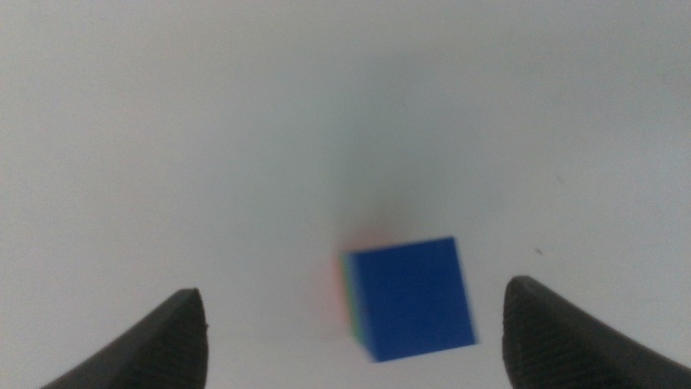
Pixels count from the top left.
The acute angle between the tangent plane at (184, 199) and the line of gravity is 90°.
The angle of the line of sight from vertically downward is 9°.
